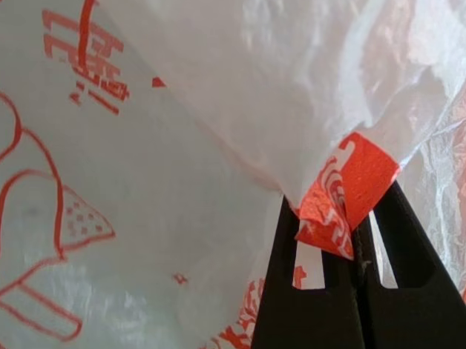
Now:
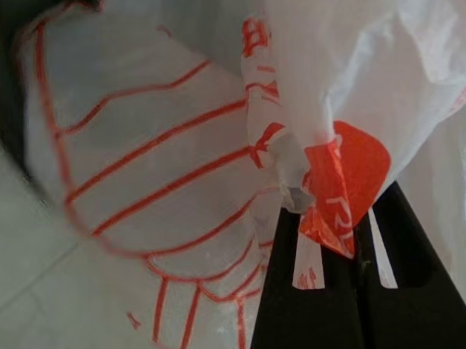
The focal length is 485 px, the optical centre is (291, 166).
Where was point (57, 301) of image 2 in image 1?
out of view
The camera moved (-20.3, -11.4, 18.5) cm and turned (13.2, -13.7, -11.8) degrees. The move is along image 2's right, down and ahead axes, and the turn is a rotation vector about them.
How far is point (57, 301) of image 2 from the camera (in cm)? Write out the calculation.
Match in image 1: out of view, so can't triangulate
Estimated depth ~ 45.7 cm
